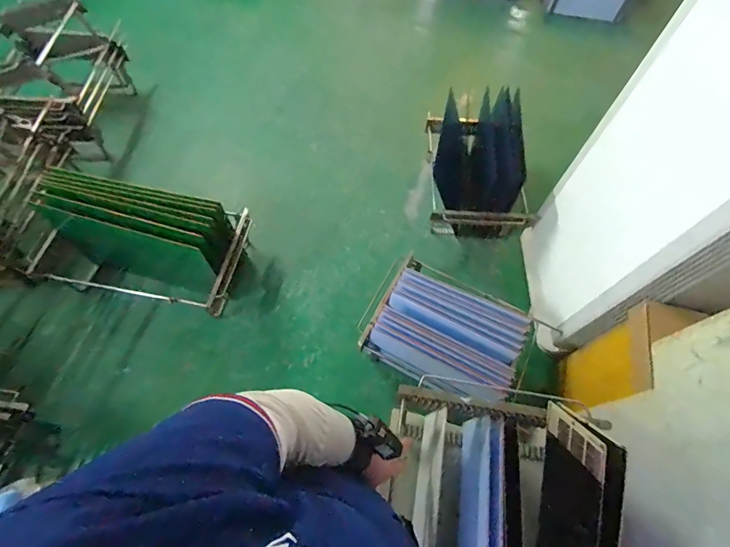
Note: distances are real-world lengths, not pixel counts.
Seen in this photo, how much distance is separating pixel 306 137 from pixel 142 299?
3.738ft

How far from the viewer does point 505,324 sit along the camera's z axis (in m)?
1.276

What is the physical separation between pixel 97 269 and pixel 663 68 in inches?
78.94

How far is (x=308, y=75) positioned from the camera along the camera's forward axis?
2140 millimetres

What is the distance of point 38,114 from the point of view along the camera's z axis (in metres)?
1.493

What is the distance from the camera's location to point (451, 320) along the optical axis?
1.354m

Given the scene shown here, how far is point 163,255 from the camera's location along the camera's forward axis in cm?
167.3

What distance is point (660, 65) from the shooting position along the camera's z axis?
3.249 ft

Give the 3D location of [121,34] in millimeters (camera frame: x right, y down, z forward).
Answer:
(-1126, -1111, 1849)

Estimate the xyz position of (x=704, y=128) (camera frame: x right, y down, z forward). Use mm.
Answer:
(763, -327, 858)

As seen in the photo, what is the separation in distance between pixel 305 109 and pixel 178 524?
83.34 inches

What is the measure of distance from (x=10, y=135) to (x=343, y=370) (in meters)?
1.431

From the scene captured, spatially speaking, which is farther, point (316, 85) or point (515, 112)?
point (316, 85)

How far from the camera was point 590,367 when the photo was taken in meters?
1.227

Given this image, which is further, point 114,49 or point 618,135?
point 114,49

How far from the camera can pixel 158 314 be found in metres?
1.610

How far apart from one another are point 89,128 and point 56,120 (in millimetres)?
205

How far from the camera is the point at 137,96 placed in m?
1.932

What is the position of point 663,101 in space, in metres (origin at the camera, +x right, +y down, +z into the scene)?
(0.769, -0.444, 0.985)

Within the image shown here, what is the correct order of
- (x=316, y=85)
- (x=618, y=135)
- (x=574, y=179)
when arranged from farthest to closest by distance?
(x=316, y=85) → (x=574, y=179) → (x=618, y=135)

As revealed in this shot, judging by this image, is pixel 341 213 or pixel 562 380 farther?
pixel 341 213

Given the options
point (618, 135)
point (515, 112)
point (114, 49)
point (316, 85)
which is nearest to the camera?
point (618, 135)

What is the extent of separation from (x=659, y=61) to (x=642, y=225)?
0.427 m
